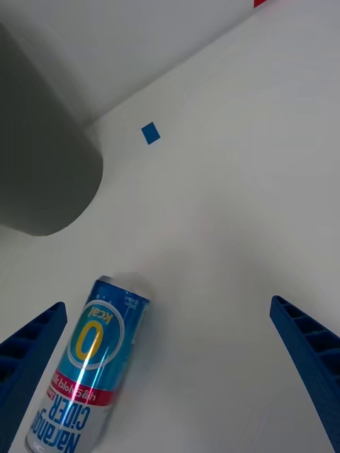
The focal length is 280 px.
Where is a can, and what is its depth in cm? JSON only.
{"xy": [88, 368], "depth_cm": 20.9}
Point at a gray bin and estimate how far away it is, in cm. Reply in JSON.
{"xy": [36, 156], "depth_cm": 27.9}
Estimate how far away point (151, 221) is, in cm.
30.9
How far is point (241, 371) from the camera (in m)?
0.210
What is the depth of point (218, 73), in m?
0.375
